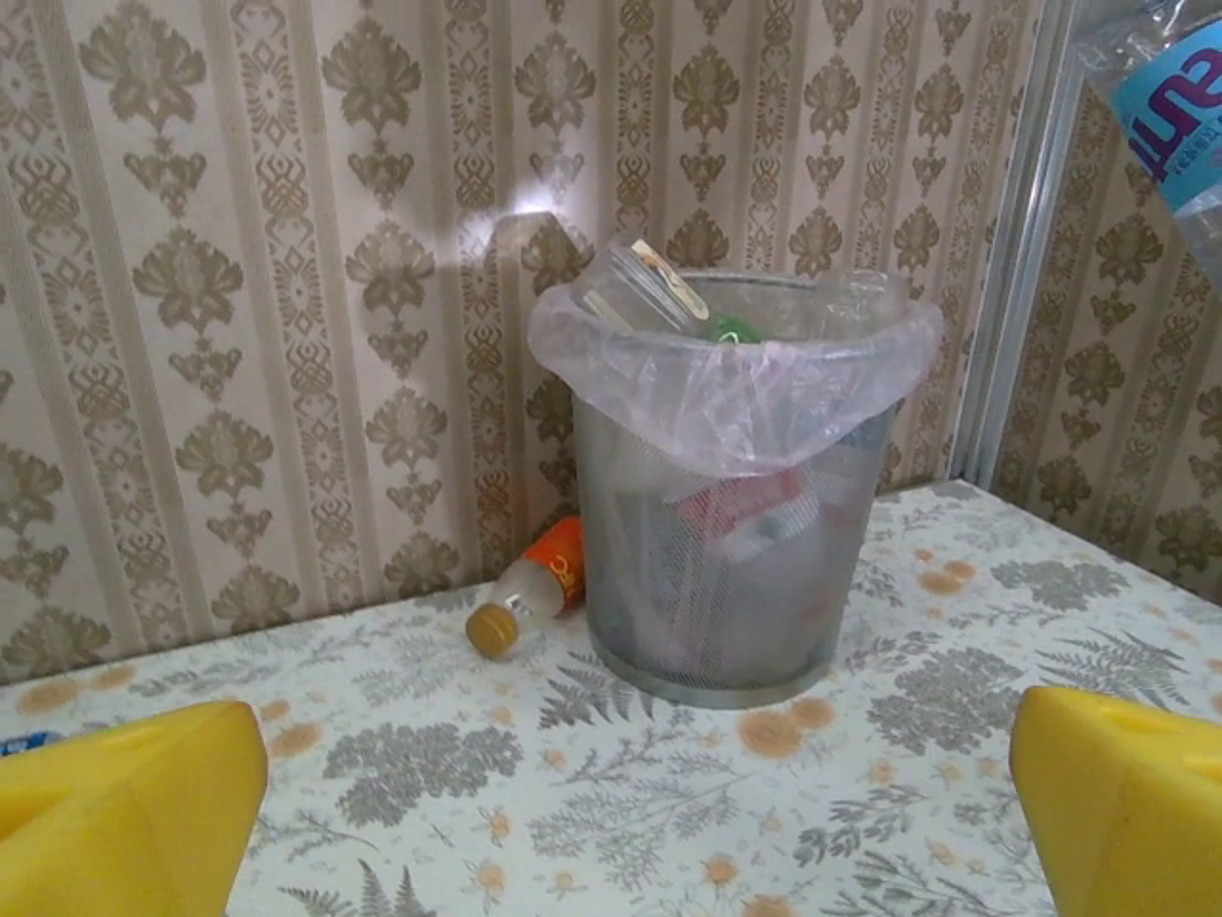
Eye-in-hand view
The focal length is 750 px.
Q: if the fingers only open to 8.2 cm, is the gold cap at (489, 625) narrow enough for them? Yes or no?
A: Yes.
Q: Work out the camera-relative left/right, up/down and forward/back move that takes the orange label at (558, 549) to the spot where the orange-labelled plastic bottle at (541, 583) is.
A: Left by 1.2 cm; down by 2.6 cm; back by 2.5 cm.
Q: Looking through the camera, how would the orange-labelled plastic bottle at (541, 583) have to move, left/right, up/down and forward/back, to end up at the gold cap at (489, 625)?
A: Left by 3.7 cm; down by 2.7 cm; back by 3.6 cm.
